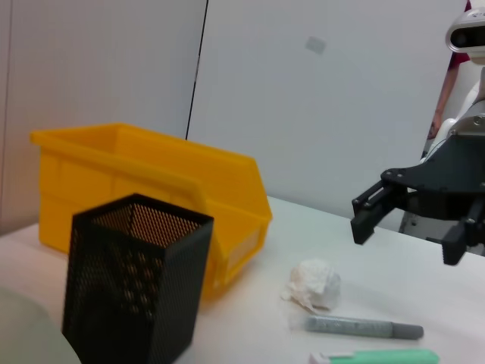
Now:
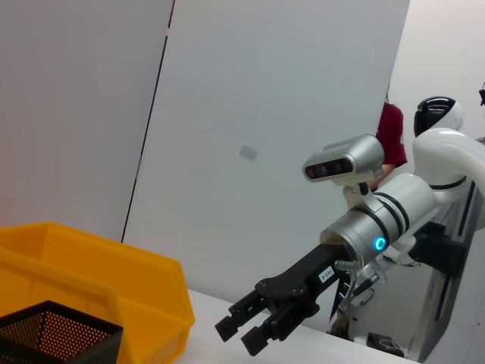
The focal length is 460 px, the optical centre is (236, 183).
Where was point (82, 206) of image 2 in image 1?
[146, 109]
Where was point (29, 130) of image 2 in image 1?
[90, 25]
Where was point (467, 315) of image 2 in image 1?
out of view
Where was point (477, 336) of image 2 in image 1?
out of view
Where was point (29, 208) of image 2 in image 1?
[97, 109]
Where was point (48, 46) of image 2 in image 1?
out of view
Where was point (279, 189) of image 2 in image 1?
[349, 84]
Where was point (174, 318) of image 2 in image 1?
[252, 215]
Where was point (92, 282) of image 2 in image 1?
[175, 176]
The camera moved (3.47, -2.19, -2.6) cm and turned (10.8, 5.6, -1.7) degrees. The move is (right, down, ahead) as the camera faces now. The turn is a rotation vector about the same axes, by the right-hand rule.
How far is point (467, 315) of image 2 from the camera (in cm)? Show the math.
Same point in image 1: out of view, so can't triangulate
Estimated depth ≈ 176.9 cm
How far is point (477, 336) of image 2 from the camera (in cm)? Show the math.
Same point in image 1: out of view, so can't triangulate
Estimated depth ≈ 175.7 cm
